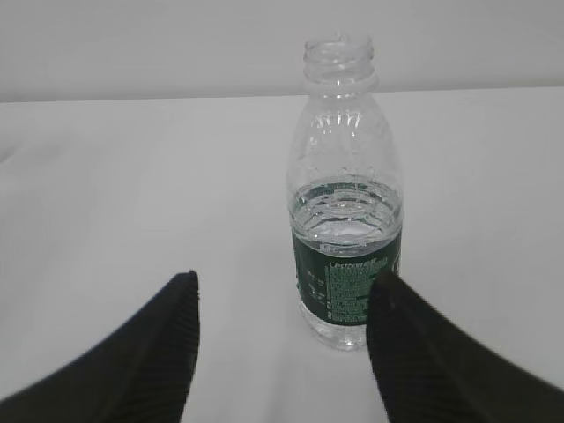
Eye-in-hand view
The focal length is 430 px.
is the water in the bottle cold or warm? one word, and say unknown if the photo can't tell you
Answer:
unknown
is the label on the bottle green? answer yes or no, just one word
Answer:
yes
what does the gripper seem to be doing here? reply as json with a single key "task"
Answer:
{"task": "reaching toward the bottle, probably to grasp it"}
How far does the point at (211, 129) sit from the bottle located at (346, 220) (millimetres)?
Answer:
323 millimeters
